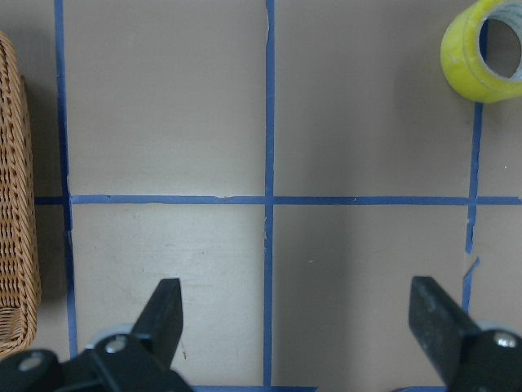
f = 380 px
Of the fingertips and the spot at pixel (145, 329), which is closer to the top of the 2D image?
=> The fingertips.
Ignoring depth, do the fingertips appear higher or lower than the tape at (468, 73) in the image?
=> Lower.
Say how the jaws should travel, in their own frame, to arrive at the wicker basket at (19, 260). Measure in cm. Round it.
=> Left by 27 cm, then down by 8 cm, then forward by 22 cm.
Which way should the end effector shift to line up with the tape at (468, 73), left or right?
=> Right.
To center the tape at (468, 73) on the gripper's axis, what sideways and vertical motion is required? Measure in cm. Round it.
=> Right by 19 cm, then up by 11 cm.
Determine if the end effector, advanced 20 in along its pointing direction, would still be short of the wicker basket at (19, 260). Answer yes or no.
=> No.
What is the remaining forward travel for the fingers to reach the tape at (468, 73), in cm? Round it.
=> 26 cm.
